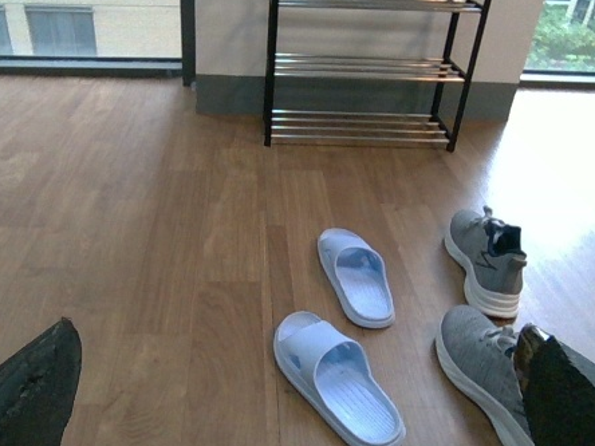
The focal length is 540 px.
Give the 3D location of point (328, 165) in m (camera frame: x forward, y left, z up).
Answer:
(1.326, -0.074, 0.141)

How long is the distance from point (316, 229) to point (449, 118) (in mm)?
758

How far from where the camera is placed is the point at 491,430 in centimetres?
71.7

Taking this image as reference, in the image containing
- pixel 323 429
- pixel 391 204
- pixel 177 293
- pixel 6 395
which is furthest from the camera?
pixel 391 204

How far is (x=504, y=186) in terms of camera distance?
1297mm

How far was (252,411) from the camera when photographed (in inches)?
27.70

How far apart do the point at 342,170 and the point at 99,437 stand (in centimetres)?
84.8

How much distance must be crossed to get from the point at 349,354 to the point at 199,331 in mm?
230

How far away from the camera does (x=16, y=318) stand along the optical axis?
2.613 feet

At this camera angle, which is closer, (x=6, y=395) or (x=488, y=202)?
(x=6, y=395)

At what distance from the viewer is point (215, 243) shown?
1.01 metres

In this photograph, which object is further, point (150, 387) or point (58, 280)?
point (58, 280)

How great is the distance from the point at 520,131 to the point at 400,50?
42.3cm

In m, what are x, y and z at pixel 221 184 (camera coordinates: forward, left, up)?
(1.212, 0.174, 0.089)

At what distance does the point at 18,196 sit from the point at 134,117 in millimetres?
514

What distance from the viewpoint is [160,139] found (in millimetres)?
1411

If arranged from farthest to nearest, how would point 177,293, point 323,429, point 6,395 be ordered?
point 177,293, point 323,429, point 6,395

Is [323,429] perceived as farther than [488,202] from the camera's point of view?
No

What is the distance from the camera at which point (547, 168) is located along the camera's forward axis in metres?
1.40

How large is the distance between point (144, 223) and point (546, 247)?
79.2 cm

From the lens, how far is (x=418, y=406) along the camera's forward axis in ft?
2.43

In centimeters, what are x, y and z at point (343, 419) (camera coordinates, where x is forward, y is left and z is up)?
(68.6, -5.8, -25.0)

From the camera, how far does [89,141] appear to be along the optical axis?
4.535 feet
